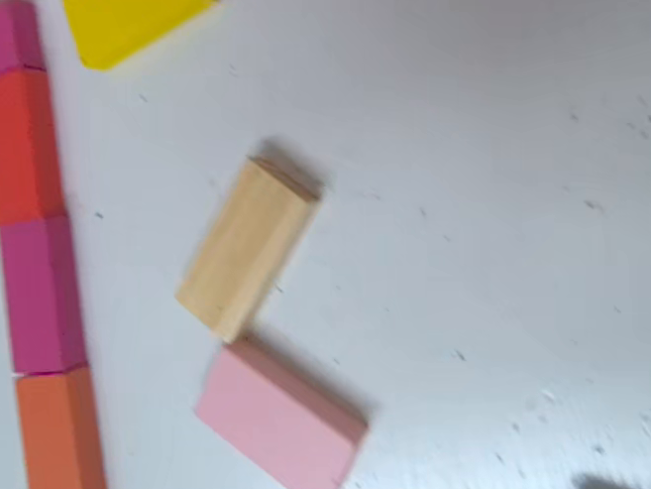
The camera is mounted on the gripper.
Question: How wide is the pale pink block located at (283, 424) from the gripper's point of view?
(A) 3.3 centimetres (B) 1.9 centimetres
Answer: (A) 3.3 centimetres

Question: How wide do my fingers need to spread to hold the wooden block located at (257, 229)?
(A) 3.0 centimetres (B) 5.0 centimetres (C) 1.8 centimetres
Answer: (A) 3.0 centimetres

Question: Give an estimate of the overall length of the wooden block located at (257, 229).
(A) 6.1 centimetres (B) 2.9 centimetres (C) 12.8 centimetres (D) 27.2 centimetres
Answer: (A) 6.1 centimetres

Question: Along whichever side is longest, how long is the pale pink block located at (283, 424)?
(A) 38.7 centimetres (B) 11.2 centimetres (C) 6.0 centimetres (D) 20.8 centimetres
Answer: (C) 6.0 centimetres

